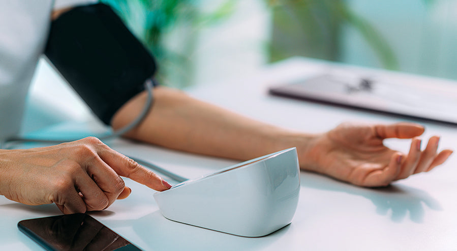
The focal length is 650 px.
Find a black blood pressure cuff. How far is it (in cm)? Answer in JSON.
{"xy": [98, 57], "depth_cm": 81.0}
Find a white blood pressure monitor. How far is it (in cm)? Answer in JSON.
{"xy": [238, 196], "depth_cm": 56.3}
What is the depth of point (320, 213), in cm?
62.3
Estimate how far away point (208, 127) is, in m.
0.790
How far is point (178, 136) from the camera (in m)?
0.784
